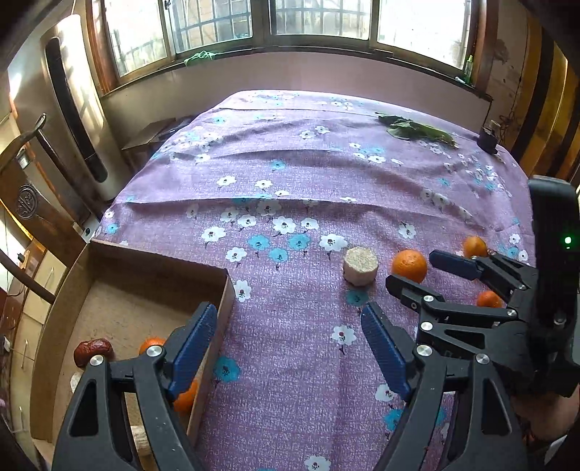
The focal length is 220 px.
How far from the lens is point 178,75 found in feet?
3.16

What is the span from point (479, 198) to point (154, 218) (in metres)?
0.50

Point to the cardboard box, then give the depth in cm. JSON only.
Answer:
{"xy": [145, 275], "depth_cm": 19.7}

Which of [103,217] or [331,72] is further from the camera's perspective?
[331,72]

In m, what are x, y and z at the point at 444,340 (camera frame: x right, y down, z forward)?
(0.083, 0.051, 0.090)

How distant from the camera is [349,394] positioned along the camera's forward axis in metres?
0.14

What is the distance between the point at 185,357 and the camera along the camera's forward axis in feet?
0.24

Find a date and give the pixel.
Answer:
(92, 351)

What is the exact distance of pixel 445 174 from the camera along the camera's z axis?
30.3cm

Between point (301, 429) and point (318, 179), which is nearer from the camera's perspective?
point (301, 429)

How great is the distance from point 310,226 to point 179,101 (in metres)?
1.49

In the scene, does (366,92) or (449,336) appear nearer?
(449,336)

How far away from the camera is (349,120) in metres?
0.41

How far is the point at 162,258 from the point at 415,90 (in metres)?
1.33

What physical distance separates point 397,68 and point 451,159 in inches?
35.19

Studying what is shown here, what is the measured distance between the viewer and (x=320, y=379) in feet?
0.49

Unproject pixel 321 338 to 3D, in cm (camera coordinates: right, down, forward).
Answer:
(2.6, 7.8, 17.1)

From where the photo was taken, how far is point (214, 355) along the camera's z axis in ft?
0.49

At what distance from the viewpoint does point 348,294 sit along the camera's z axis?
0.19 meters
